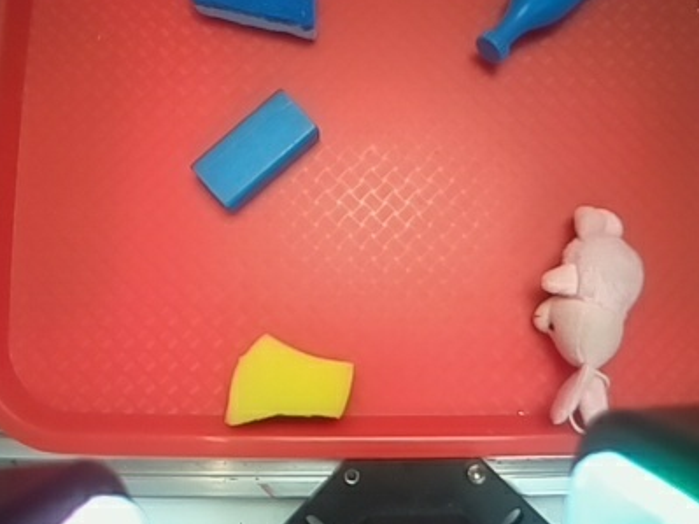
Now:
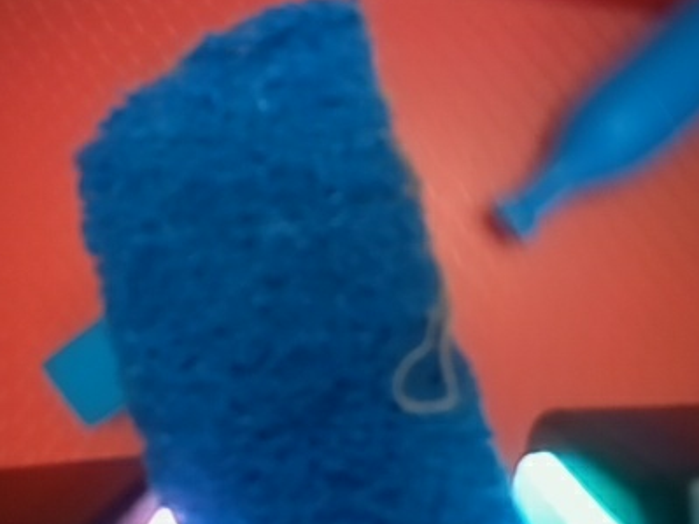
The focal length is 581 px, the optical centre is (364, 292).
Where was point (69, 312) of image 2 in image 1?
[203, 147]
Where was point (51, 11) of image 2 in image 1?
out of view
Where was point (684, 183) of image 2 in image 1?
[597, 29]
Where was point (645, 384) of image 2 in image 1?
[595, 156]
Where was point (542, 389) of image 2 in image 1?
[528, 165]
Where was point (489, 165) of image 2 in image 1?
[472, 28]
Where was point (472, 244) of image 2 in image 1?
[468, 77]
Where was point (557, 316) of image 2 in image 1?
[530, 117]
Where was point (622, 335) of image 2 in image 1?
[575, 126]
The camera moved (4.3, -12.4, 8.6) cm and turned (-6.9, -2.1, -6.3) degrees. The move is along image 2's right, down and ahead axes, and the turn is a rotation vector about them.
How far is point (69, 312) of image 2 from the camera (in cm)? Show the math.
Match in image 1: (203, 147)
Lens distortion: small
Corrected for the turn = (203, 147) rotated by (6.9, 2.1, 6.3) degrees = (241, 55)
Shift in y = 55 - 312 = -257 px
Pixels from centre = 55 - 292 = -237 px
Depth = (focal length * move down - pixels from centre * move ahead) / shift = (581 * (-12.4) - (-237) * 8.6) / (-257) = (-7204.4 - (-2038.2)) / (-257) = -5166.2 / (-257) = 20.1 cm
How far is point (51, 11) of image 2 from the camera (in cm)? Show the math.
Match in image 1: out of view, so can't triangulate
Depth by eye: about 19.5 cm
